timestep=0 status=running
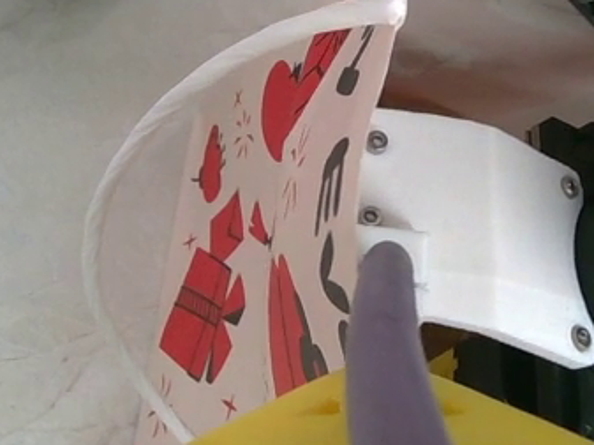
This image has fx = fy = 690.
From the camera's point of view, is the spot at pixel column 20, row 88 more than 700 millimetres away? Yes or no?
No.
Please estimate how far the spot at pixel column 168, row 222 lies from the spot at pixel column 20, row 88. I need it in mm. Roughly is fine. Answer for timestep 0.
Approximately 88 millimetres.
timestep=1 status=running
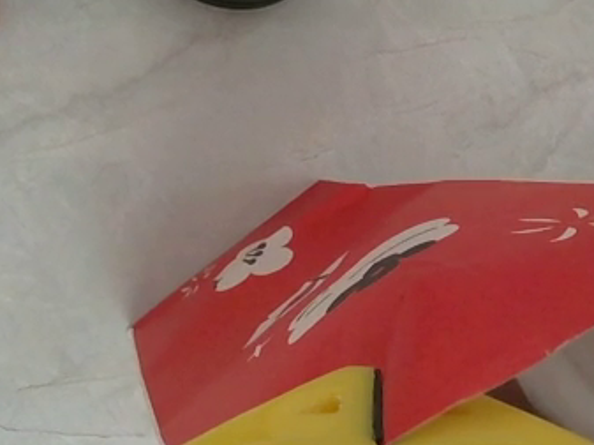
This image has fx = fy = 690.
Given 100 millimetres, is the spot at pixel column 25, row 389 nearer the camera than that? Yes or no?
No.
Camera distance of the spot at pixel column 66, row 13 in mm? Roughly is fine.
Approximately 303 millimetres.
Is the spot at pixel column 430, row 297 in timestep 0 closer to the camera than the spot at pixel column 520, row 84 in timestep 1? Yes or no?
Yes.
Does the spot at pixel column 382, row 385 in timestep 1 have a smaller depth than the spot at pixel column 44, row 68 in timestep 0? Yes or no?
Yes.
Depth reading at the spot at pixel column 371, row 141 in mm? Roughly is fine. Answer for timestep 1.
Approximately 342 millimetres.
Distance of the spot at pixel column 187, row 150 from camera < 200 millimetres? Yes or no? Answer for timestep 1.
No.
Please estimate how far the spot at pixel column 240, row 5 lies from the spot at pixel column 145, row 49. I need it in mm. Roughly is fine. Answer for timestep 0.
Approximately 60 millimetres.
